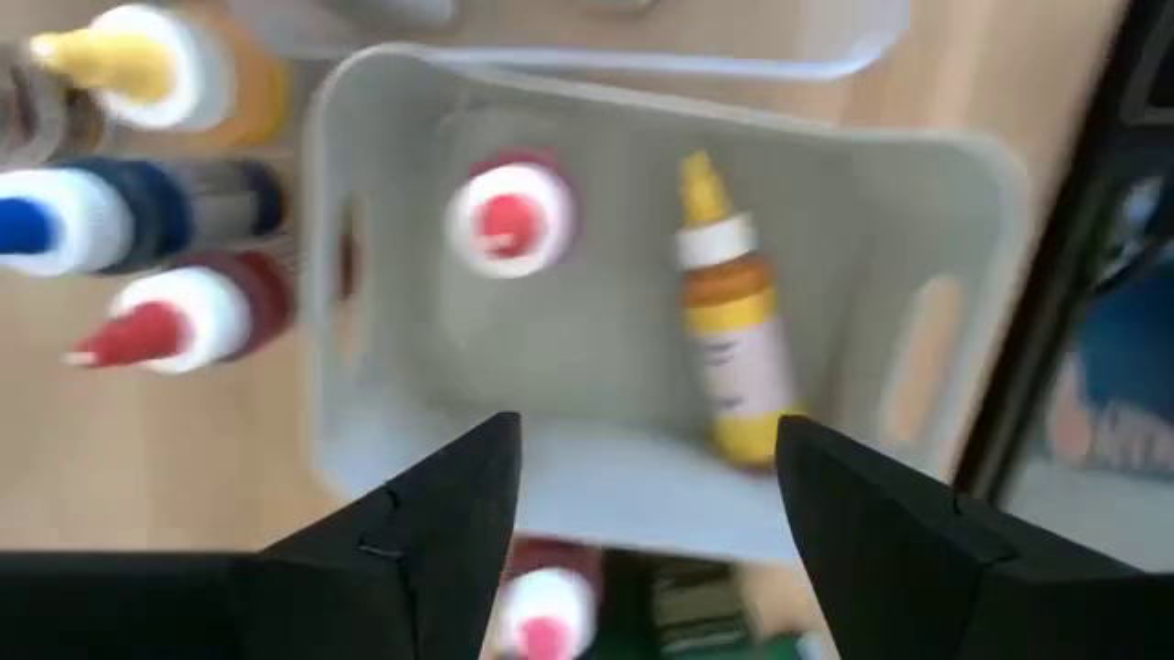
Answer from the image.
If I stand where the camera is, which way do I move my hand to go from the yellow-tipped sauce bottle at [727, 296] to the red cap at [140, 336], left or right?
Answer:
left
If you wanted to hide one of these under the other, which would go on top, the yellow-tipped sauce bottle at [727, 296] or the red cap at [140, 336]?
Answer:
the yellow-tipped sauce bottle
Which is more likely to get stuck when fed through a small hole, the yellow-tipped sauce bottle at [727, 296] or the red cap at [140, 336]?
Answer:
the yellow-tipped sauce bottle
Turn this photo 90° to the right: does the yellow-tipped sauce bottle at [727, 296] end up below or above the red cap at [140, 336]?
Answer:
below
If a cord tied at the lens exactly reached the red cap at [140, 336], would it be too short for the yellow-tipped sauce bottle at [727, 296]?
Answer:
yes
